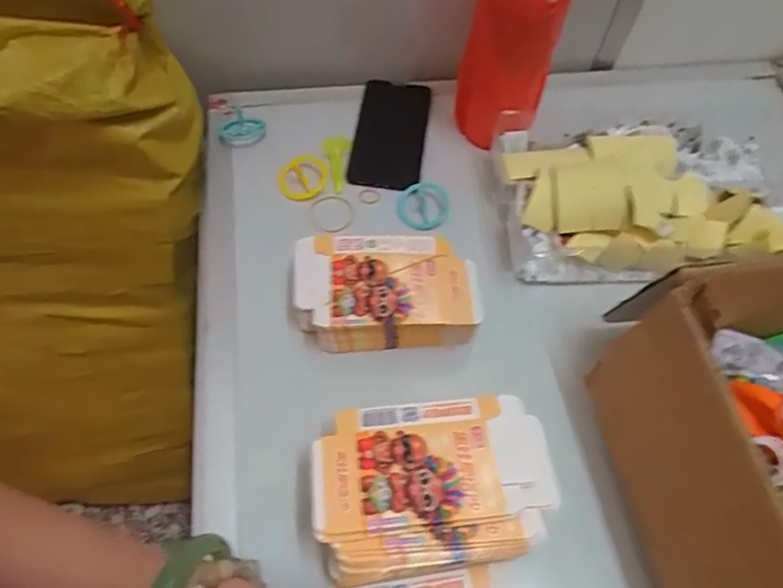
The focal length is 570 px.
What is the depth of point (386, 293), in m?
0.449
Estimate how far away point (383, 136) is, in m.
0.607
